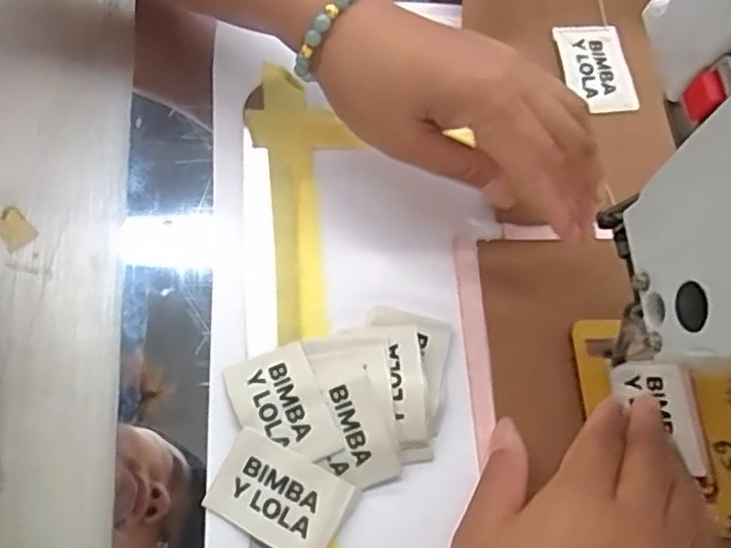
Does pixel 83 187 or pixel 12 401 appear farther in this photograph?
pixel 83 187

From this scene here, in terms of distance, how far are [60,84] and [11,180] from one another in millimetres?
71

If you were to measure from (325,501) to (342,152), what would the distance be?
0.612ft

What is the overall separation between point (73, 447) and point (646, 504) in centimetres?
25.5

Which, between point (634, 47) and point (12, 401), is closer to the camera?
point (12, 401)

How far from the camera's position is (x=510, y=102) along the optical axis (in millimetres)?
293

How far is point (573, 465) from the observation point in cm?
28.0

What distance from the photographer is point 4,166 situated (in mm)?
356

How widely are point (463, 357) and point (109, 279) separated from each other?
0.617ft

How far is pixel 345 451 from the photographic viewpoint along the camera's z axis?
0.996 ft

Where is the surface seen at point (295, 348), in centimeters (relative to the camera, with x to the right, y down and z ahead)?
(-3.5, 3.6, 31.9)

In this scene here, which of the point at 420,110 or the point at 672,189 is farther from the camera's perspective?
the point at 420,110

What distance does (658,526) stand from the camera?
0.268m

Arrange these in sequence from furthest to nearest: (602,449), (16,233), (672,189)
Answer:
(16,233)
(602,449)
(672,189)

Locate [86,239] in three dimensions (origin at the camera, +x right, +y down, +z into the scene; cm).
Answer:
(-15.1, -1.8, 34.3)

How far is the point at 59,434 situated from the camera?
309 mm

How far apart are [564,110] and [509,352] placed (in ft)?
0.388

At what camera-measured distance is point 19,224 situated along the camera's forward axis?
1.128 feet

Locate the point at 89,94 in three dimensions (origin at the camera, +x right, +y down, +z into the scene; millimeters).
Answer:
(-166, -108, 385)

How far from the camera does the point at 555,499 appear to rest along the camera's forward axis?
26.7 centimetres

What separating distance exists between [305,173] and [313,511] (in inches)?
6.92

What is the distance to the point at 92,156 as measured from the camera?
0.366 meters

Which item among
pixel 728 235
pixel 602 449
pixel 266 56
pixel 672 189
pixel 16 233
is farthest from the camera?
pixel 266 56
